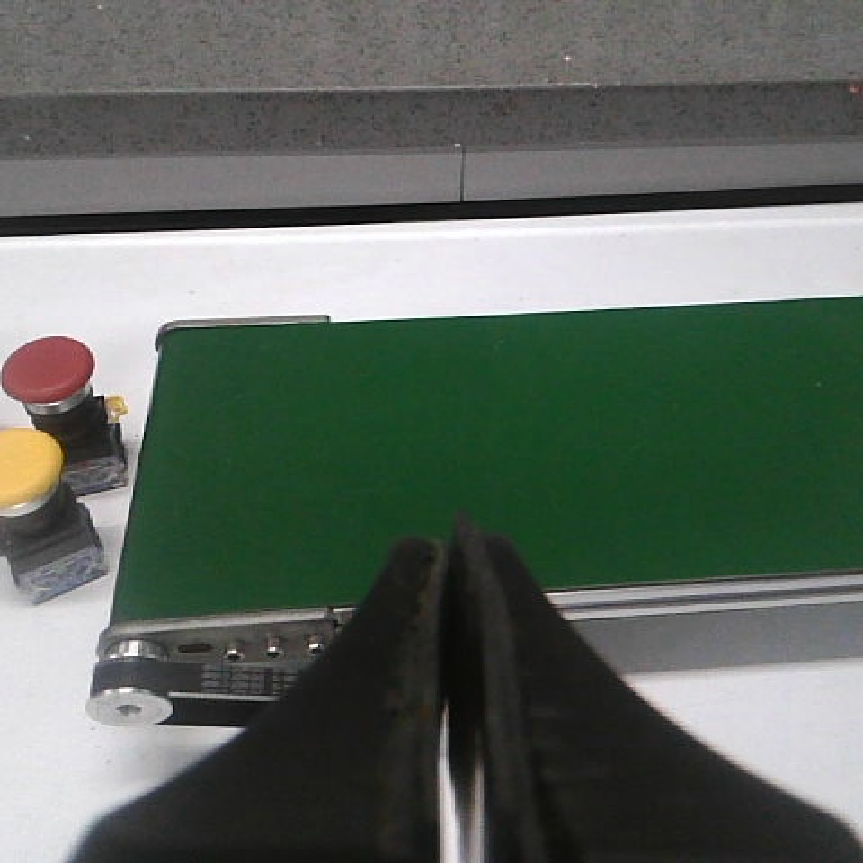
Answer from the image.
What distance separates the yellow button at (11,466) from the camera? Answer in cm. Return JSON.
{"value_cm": 34.4}
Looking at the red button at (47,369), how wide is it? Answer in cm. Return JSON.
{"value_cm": 3.7}
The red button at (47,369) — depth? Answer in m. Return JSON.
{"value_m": 0.380}
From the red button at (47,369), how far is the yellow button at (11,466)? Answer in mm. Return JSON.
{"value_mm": 53}
